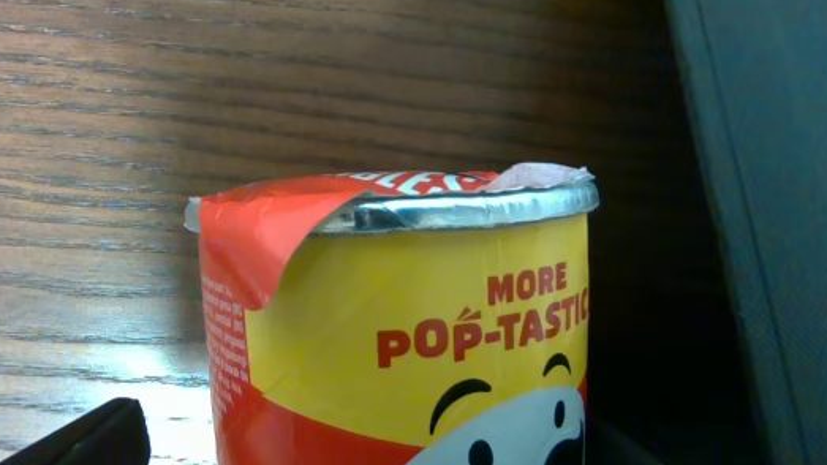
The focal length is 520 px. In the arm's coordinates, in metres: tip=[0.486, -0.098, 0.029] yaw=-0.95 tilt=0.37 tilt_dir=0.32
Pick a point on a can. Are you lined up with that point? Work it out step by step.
Can: at (402, 358)
Spot straight below the gripper: (352, 427)
Error right in the picture ≈ 0.003 m
Error up in the picture ≈ 0.023 m
Picture right, in the arm's axes = (cos(yaw), sin(yaw)) = (cos(-0.95), sin(-0.95)) = (0.582, -0.813)
Picture up, in the arm's axes = (-sin(yaw), cos(yaw)) = (0.813, 0.582)
Move = error right × picture right + error up × picture up = 0.003 × (0.582, -0.813) + 0.023 × (0.813, 0.582) = (0.020, 0.011) m
New position = tip + move = (0.486, -0.098) + (0.020, 0.011) = (0.506, -0.087) m
Length of the move = √(0.020² + 0.011²) = 0.023 m
Lined up (within 0.02 m)? 0.023 ≥ 0.02, so no
